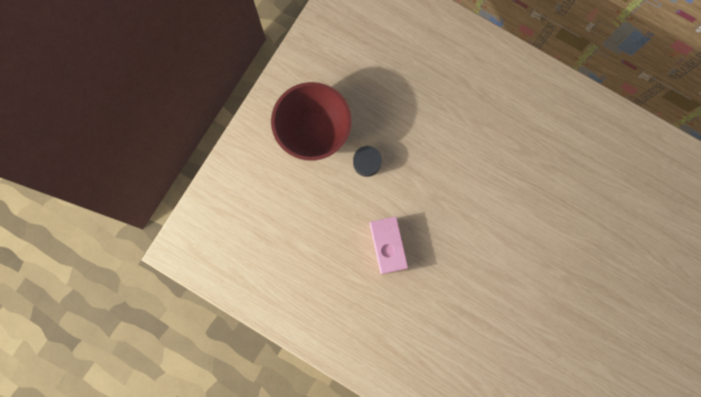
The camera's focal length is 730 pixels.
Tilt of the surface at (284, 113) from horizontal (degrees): 67
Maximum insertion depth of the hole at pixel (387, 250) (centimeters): 0.4
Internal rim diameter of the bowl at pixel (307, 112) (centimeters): 9.4
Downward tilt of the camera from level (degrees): 82
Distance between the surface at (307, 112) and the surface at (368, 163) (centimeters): 11.1
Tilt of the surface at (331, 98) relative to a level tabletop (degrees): 72
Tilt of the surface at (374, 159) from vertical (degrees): 90
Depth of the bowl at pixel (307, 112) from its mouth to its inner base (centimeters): 5.1
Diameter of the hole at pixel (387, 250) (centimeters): 1.7
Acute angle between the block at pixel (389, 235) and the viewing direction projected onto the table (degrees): 12
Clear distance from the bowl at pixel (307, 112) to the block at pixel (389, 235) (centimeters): 9.9
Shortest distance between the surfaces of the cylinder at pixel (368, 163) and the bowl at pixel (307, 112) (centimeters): 2.2
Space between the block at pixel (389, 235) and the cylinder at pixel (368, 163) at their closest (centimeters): 6.2
